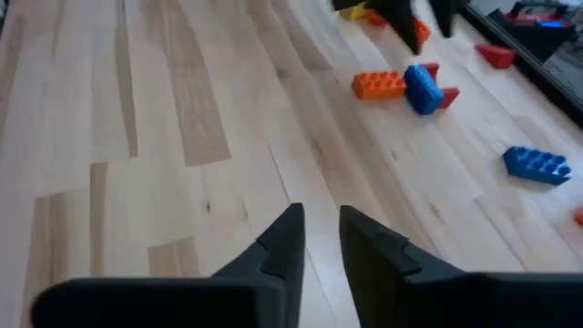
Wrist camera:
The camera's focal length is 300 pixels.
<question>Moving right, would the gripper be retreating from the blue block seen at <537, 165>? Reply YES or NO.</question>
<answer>NO</answer>
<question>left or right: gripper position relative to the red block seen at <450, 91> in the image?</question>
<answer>left</answer>
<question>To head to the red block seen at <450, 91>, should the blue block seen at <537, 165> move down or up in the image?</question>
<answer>up</answer>
